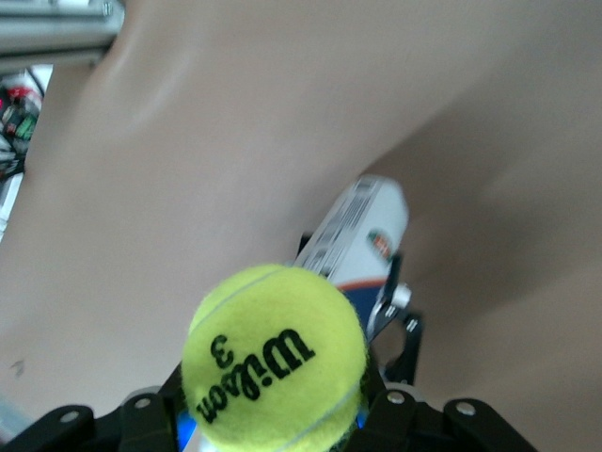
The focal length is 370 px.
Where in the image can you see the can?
362,235
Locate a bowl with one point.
There isn't a bowl in this view.
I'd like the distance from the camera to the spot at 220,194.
roughly 17.5 inches
